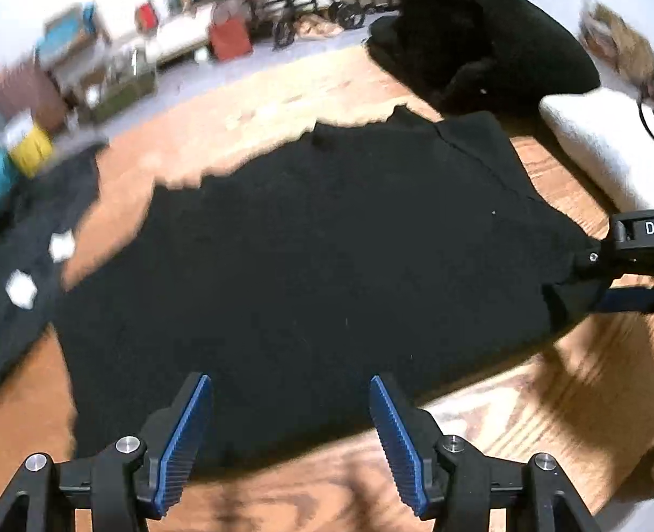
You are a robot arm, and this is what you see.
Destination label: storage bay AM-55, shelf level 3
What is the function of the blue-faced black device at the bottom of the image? Gripping and holding objects
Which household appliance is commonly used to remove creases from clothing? An iron
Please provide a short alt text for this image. Black fabric lies spread across a wooden surface in front of a gripper with blue pads.
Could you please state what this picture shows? The picture shows a large piece of black cloth laid on a wood-grain surface, with black and blue gripper fingers in the foreground and assorted items in the background.
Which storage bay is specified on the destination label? AM-55
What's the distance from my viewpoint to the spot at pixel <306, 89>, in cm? 44.5 centimetres
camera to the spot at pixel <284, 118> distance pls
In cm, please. 40.4 centimetres
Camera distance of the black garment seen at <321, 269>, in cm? 22.1 centimetres
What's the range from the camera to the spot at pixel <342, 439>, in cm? 16.8 centimetres
